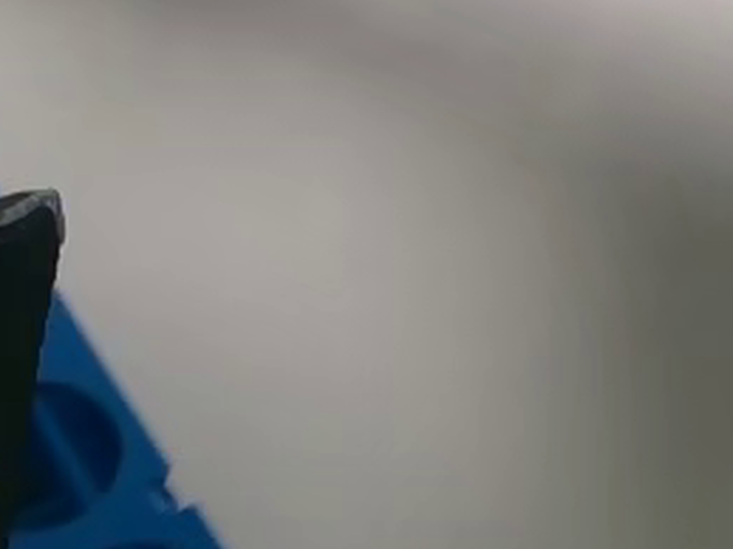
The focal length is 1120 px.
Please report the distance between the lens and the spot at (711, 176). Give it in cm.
32.3 cm
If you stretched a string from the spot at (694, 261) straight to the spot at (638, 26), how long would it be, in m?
0.112 m
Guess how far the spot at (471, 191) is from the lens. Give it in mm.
302 mm
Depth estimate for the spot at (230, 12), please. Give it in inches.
13.4 in
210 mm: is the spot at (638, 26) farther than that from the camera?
Yes
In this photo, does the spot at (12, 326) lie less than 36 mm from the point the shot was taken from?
No
